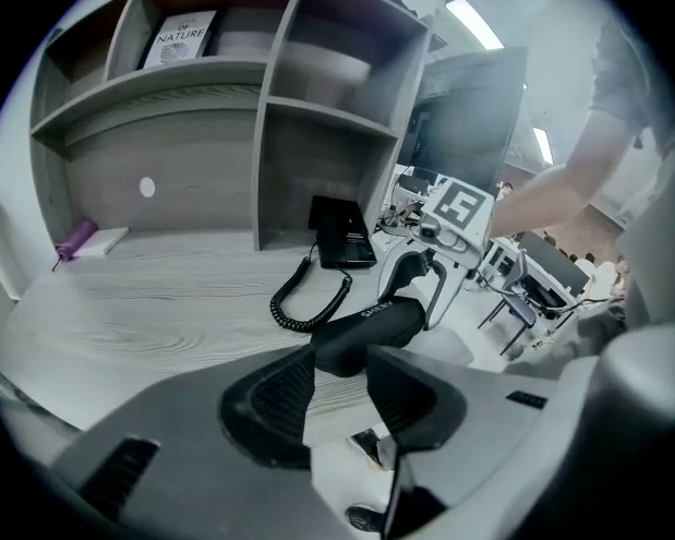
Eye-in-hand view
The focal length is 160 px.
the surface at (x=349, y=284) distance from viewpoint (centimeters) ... 28
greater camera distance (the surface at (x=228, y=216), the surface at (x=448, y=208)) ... surface at (x=228, y=216)
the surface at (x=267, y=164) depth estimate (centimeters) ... 33
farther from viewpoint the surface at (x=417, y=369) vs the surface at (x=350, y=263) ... surface at (x=350, y=263)
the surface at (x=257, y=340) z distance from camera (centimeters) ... 18
